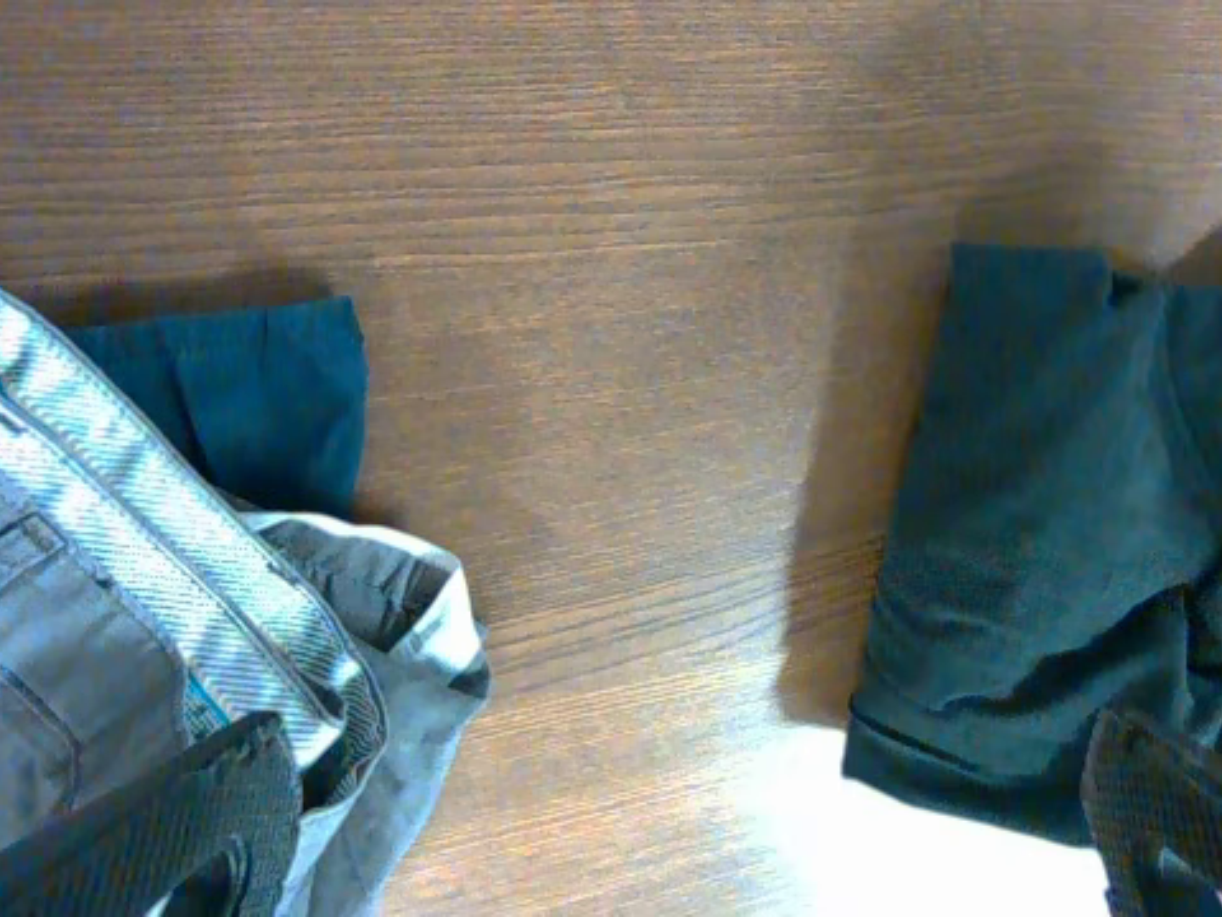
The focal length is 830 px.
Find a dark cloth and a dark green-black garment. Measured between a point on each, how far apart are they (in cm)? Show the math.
Dark cloth: pixel (245, 380), depth ≈ 27.4 cm
Dark green-black garment: pixel (1157, 411), depth ≈ 35.7 cm
Gap in the image plane ≈ 35.0 cm
Depth gap = 35.7 - 27.4 = 8.3 cm
Straight-line distance = √(gap in the image plane² + depth gap²) = √(35.0² + 8.3²) = 36.0 cm
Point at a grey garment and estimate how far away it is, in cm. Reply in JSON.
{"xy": [385, 576], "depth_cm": 29.1}
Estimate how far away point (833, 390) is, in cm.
35.0
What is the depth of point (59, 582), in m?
0.217
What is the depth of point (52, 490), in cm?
21.6
